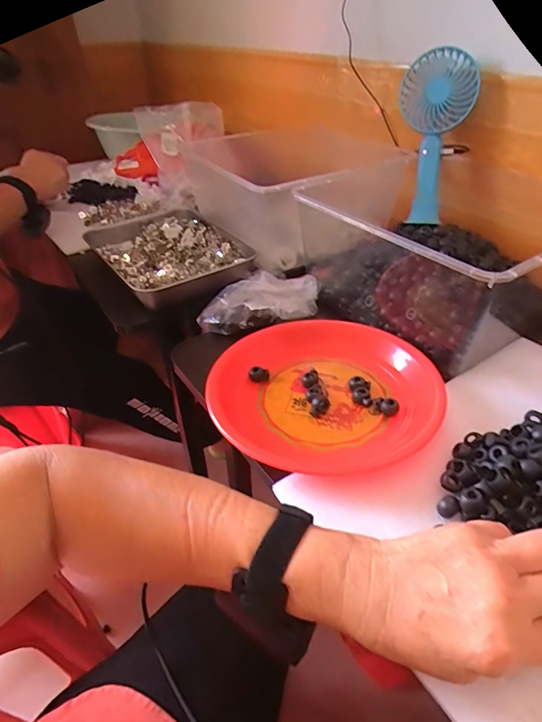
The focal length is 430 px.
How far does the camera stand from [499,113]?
24.44 inches

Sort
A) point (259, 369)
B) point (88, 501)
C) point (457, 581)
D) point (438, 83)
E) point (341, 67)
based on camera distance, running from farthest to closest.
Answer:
point (341, 67) > point (438, 83) > point (259, 369) > point (88, 501) > point (457, 581)

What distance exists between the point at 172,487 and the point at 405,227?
50.1 centimetres

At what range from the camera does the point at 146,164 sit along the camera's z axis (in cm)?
84.3

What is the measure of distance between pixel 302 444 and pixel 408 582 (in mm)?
162

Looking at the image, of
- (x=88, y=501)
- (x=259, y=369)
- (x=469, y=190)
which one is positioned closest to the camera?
(x=88, y=501)

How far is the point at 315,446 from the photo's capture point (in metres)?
0.39

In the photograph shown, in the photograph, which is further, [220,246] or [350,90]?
[350,90]

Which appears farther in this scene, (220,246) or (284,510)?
(220,246)

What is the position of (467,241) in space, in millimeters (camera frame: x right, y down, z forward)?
(262, -159, 574)

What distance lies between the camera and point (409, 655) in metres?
0.23

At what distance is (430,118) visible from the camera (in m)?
0.61

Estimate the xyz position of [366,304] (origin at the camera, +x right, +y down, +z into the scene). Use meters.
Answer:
(0.117, -0.069, 0.525)

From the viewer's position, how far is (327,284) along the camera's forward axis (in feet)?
1.90

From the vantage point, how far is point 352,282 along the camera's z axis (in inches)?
22.68

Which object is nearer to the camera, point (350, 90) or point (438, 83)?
point (438, 83)

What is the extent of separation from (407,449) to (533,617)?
0.496 feet

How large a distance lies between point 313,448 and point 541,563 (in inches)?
7.42

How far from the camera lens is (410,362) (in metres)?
0.42

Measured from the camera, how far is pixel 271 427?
1.368 ft

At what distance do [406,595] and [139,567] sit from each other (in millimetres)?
168

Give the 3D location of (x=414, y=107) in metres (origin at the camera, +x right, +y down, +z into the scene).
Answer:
(0.200, -0.353, 0.601)

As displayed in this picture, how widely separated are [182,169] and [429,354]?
66.0 centimetres
